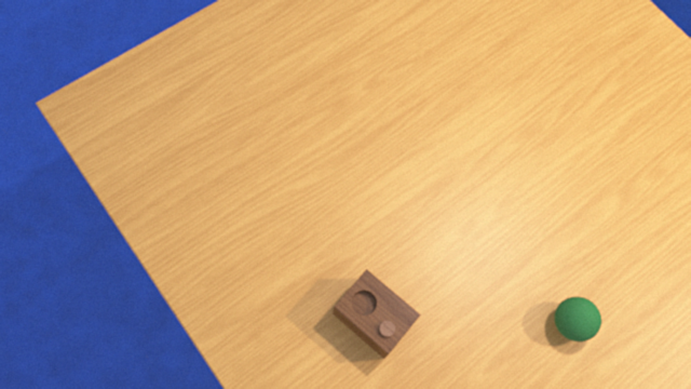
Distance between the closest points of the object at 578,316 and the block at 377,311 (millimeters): 177
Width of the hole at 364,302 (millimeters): 31
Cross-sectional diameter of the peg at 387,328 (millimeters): 19
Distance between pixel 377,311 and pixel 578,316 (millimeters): 249
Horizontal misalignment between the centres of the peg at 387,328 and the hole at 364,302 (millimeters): 42
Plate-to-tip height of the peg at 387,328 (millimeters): 6
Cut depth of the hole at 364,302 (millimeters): 10
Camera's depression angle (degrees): 70
